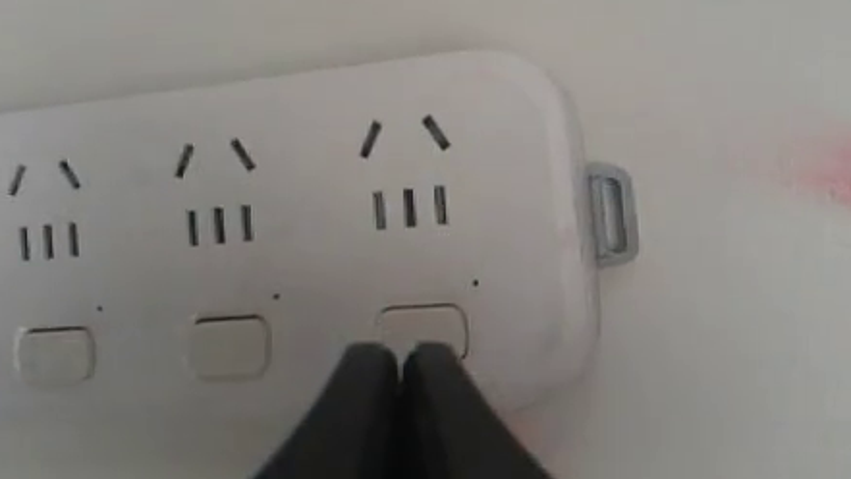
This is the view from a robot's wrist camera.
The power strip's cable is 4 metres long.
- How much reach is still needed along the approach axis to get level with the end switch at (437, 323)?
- 6.4cm
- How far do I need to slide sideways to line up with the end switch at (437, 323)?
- 0.9cm to the right
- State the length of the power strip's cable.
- 4 metres
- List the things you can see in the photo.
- A white power strip with sockets, switches and a grey loop, a pale surface with reddish marks, and dark gripper fingers are in view.
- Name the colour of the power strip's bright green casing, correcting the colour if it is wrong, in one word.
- White
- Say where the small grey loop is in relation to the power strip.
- The grey loop is attached to the right end of the power strip.
